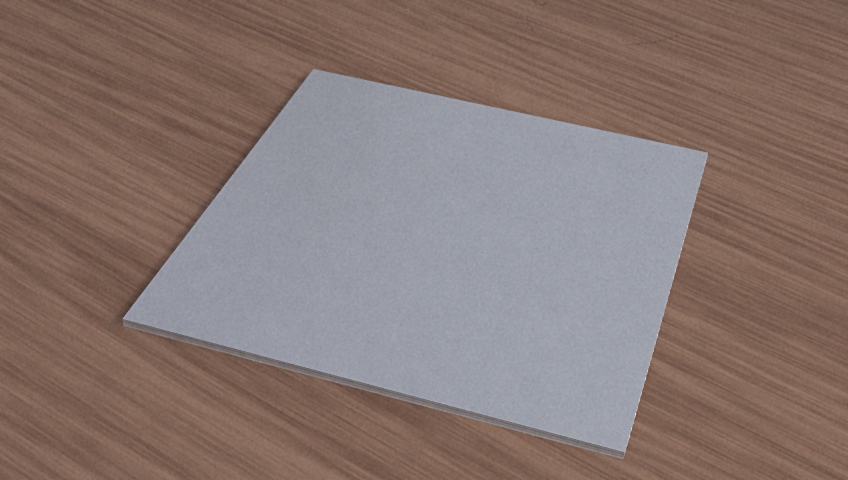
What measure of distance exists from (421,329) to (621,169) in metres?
0.075

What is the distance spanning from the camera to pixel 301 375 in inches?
10.15

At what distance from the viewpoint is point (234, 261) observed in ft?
0.921

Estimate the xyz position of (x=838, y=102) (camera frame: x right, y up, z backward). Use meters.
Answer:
(0.108, 0.036, -0.344)

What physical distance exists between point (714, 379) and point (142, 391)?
112mm

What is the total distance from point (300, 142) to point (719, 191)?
0.330 ft

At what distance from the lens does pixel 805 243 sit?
0.975ft

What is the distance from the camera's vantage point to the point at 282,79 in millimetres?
342

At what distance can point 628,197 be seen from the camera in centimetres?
30.4

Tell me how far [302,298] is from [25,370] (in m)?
0.056

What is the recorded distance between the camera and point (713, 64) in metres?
0.357

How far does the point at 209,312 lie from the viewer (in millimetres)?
268

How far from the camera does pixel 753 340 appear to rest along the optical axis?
10.67 inches

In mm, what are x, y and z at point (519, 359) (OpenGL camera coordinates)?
(19, -24, -261)

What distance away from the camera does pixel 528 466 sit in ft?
0.794

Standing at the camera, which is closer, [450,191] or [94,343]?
[94,343]

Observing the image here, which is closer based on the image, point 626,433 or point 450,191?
point 626,433

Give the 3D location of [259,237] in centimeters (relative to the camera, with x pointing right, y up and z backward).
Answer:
(-3.6, 0.1, -28.7)

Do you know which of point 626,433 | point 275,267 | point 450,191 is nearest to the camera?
point 626,433

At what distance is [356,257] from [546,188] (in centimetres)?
5.1

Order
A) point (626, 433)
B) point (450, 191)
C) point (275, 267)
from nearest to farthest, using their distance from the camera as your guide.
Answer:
point (626, 433)
point (275, 267)
point (450, 191)

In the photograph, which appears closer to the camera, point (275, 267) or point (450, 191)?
point (275, 267)
